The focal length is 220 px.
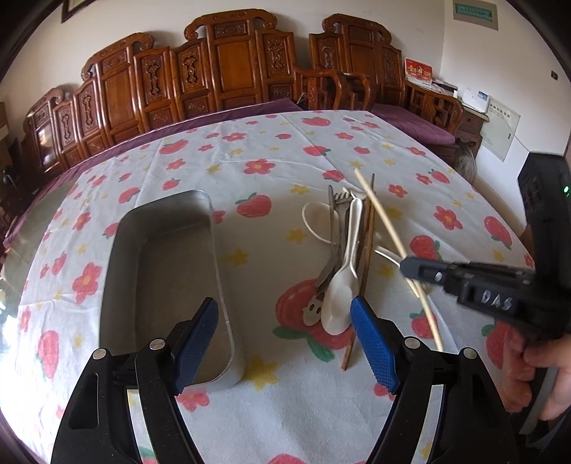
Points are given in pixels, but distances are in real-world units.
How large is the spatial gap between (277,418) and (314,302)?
0.114 meters

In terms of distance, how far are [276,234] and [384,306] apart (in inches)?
5.82

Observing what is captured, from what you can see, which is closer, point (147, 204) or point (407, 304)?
point (407, 304)

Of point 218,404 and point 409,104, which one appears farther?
point 409,104

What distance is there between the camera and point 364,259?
0.716 feet

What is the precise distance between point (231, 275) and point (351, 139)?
41.3 cm

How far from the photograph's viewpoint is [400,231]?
0.865 ft

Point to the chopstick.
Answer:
[383, 217]

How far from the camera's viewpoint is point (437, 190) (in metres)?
0.330

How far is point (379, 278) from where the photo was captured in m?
0.220

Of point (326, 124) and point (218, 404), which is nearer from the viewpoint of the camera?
point (218, 404)

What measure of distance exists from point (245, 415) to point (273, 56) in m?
1.416

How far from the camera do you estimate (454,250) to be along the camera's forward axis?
241 mm

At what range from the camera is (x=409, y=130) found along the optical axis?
0.783 metres

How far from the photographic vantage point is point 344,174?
0.351 metres

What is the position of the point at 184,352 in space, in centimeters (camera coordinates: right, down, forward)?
(-3.9, 4.2, 7.0)

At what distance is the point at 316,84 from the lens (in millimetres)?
795

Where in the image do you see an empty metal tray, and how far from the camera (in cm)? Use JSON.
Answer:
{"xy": [156, 271], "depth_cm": 22.8}

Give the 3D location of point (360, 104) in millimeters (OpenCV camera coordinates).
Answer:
(332, -615, 791)
